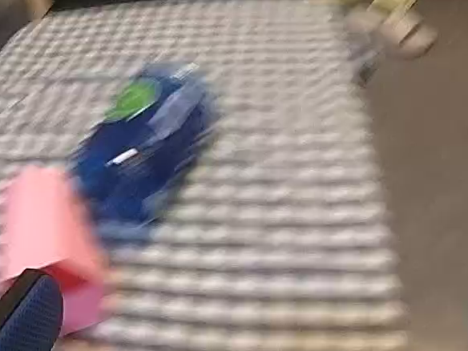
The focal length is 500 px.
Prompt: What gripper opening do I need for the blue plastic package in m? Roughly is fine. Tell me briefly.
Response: 0.06 m or so.

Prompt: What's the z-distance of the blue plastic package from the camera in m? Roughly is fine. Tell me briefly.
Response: Looks like 0.29 m.

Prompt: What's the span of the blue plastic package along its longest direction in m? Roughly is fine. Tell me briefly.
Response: Around 0.13 m long.

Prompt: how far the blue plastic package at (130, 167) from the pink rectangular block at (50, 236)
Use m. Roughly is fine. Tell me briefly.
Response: About 0.07 m apart.

